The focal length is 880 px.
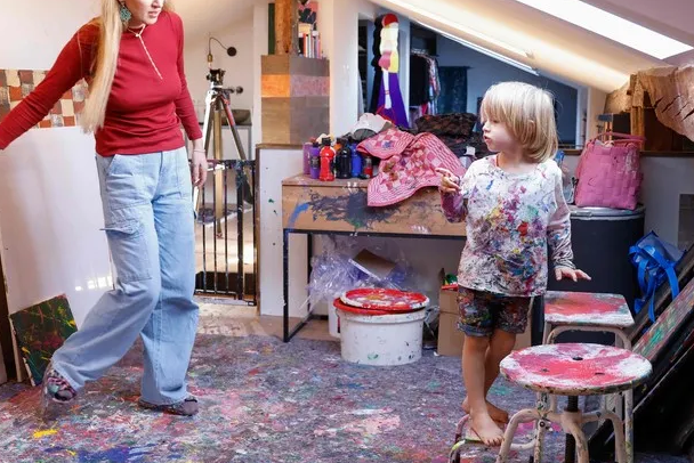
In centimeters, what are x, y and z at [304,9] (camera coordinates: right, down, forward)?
(-36, -188, 740)

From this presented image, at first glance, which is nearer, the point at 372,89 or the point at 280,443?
the point at 280,443

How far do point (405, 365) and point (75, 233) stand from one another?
4.83 ft

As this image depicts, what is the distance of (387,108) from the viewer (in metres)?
7.42

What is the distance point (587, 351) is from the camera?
207 cm

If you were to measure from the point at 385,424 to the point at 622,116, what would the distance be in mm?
2018

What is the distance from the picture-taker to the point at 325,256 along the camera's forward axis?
13.6 ft

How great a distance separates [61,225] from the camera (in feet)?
11.6

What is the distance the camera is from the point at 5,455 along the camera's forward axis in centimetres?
265

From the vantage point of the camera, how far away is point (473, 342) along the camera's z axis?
257 cm

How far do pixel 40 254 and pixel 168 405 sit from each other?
0.87 meters

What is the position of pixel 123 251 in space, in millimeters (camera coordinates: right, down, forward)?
(-725, 65, 2825)

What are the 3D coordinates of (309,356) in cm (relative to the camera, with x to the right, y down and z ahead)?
(-16, 53, 375)

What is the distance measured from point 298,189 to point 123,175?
43.9 inches

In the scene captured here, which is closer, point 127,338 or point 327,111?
point 127,338

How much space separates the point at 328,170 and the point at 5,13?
4.91ft

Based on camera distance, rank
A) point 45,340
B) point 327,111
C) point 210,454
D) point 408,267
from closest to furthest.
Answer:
point 210,454 → point 45,340 → point 408,267 → point 327,111

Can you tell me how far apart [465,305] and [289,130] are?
15.2 feet

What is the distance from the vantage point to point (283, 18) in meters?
6.72

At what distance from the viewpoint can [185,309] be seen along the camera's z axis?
3.07 metres

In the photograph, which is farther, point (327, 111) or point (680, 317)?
point (327, 111)

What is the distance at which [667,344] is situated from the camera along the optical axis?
8.50ft

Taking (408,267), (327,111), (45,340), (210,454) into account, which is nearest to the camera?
(210,454)
